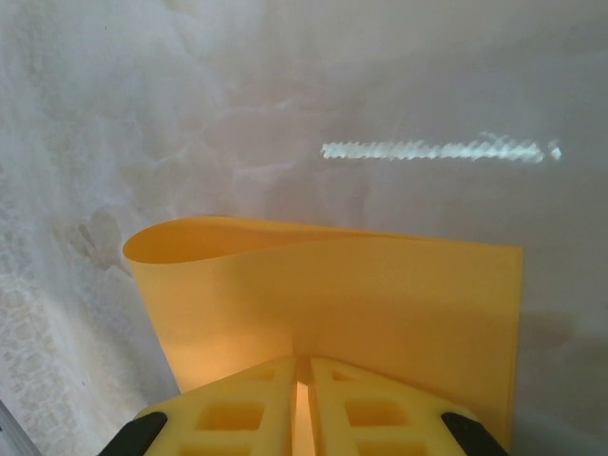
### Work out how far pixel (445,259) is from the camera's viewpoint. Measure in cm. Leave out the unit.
6.4

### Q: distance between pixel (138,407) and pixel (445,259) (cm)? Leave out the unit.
17.2

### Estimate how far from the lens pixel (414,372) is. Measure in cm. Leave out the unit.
7.3

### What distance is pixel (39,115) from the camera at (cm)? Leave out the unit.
15.9

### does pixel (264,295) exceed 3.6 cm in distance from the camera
Yes

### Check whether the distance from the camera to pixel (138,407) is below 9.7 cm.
No

